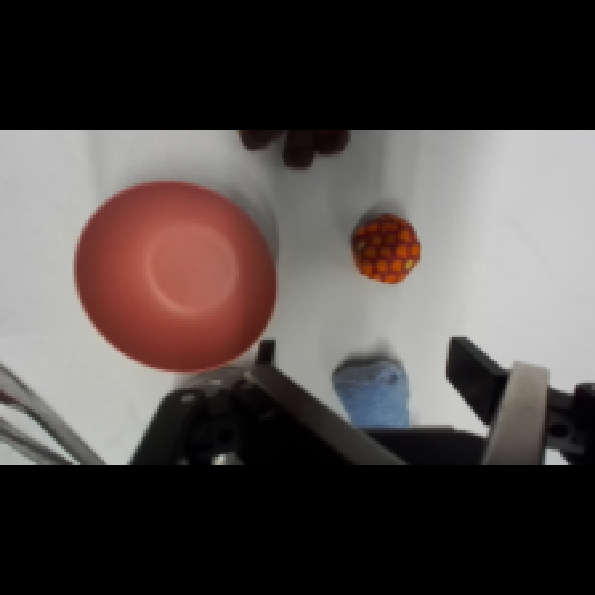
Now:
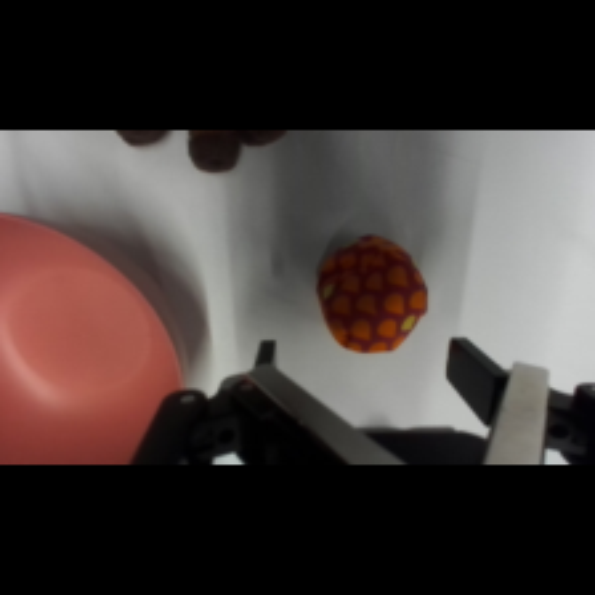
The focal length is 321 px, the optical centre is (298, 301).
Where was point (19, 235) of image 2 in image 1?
[181, 199]
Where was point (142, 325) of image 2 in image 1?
[236, 265]
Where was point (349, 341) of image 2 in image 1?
[373, 273]
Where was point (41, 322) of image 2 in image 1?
[172, 259]
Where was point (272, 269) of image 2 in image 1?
[324, 233]
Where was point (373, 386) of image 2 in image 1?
[381, 317]
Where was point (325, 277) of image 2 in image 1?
[358, 238]
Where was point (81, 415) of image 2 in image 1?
[189, 324]
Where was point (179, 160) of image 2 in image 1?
[275, 161]
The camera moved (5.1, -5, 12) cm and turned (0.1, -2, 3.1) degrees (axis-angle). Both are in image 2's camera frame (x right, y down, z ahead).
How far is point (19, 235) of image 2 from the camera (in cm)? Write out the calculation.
Same point in image 1: (181, 199)
Lens distortion: small
Without the rotation = (181, 199) rotated by (-0.1, 2, -3.1) degrees = (188, 207)
Disparity in x = 188 - 19 = 169 px
Pixels from centre = 188 - 298 = -110 px
Depth = (focal length * move right - pixels from centre * move ahead) / disparity = (321 * 5.1 - (-110) * 12) / 169 = (1637.1 - (-1320)) / 169 = 2957.1 / 169 = 17.5 cm
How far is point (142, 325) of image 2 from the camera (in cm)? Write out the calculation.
Same point in image 1: (236, 265)
Lens distortion: small
Without the rotation = (236, 265) rotated by (-0.1, 2, -3.1) degrees = (246, 269)
Disparity in x = 246 - 142 = 104 px
Pixels from centre = 246 - 298 = -52 px
Depth = (focal length * move right - pixels from centre * move ahead) / disparity = (321 * 5.1 - (-52) * 12) / 104 = (1637.1 - (-624)) / 104 = 2261.1 / 104 = 21.7 cm
